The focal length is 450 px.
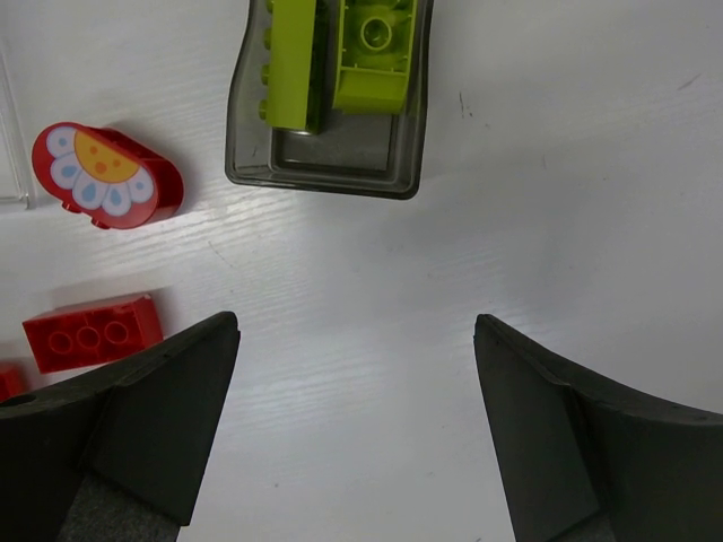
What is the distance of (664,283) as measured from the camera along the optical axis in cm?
26.1

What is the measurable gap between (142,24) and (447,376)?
25.7 cm

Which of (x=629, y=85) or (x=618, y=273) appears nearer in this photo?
(x=629, y=85)

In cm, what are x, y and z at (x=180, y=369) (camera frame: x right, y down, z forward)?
(-4.6, 2.5, 10.6)

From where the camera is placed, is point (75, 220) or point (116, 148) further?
point (75, 220)

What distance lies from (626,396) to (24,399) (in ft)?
0.35

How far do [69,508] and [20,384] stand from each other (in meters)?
0.25

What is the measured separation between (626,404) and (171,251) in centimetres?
24.0

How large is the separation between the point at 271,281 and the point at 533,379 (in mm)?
188

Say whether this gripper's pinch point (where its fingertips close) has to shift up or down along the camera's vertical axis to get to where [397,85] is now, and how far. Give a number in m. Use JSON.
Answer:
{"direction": "up", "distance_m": 0.100}

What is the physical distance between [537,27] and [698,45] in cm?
8.8

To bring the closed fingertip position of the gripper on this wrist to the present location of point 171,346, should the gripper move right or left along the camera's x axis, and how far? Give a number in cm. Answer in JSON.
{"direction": "left", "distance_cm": 4.4}

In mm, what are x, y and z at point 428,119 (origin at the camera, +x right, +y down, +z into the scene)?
(31, -80, 239)

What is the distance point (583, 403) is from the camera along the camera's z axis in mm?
75

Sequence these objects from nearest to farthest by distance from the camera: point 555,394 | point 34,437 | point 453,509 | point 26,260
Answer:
point 34,437 → point 555,394 → point 26,260 → point 453,509

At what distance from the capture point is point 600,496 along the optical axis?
0.221 feet

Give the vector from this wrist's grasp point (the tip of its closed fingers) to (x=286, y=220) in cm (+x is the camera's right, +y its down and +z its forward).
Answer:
(-4.2, -4.5, 10.0)

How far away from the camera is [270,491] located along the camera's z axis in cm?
28.7

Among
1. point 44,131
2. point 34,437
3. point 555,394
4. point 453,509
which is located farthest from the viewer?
point 453,509

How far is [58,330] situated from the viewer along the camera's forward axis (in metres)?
0.24

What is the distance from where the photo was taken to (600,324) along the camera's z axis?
0.27m

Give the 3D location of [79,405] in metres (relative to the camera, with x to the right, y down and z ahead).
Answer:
(-0.048, 0.023, 0.072)

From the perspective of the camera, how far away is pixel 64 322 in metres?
0.24

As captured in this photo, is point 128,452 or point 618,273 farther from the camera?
point 618,273

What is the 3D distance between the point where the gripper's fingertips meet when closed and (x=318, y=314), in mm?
116

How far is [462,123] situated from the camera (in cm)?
24.0

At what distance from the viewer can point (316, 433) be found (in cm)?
27.8
